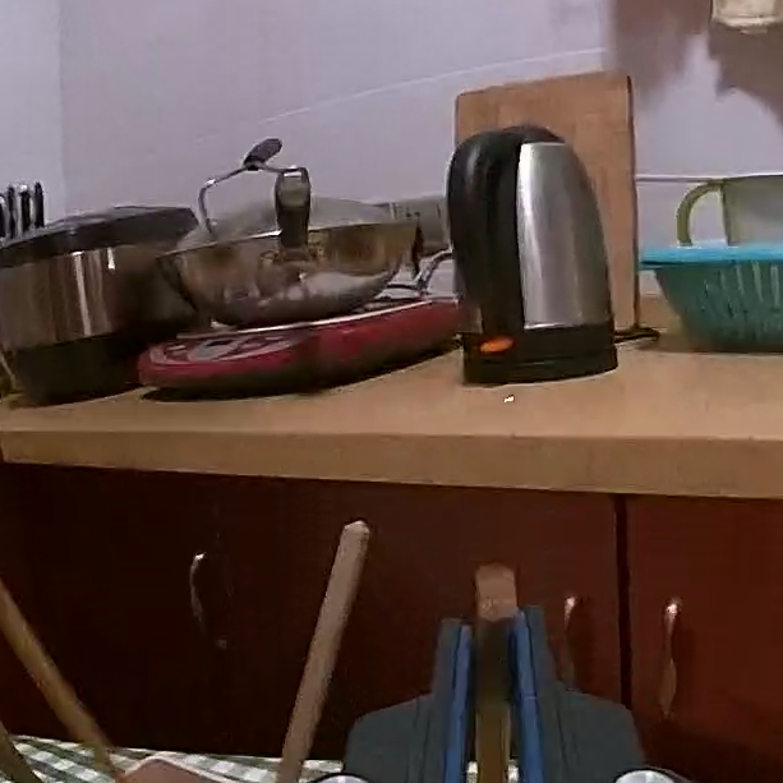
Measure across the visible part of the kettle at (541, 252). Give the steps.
Physical span ≈ 13.9 cm
Edges: (454, 261), (604, 246)
Span in pixels = √((604 - 454)² + (261 - 246)²) = 151 px
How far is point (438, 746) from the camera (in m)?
0.09
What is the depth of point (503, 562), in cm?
56.1
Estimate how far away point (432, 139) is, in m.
1.10
